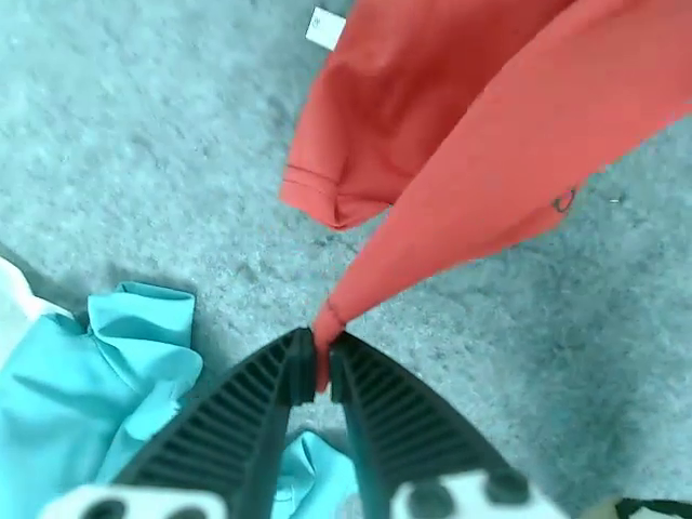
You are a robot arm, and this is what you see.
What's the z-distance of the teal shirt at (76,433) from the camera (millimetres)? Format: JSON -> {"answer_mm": 260}
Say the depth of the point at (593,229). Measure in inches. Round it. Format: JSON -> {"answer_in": 9}
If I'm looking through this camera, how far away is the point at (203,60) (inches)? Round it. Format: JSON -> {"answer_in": 10}
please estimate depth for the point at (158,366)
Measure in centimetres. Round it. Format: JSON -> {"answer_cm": 27}
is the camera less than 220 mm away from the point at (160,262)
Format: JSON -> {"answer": false}
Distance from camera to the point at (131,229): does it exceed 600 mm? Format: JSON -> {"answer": false}
